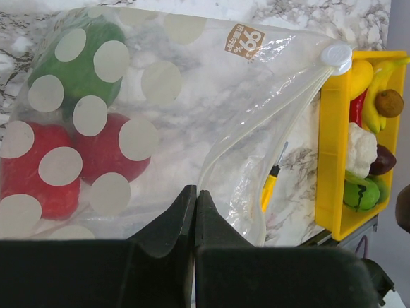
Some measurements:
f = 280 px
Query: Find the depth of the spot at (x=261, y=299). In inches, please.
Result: About 1.2 in.
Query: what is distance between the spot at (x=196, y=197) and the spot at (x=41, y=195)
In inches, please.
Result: About 3.1 in.
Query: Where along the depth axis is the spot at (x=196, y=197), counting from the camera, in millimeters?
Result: About 126 mm.
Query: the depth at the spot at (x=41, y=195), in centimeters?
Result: About 13.9 cm.
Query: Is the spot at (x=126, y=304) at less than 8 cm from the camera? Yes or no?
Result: Yes.
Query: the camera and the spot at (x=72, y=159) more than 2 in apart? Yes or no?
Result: Yes.
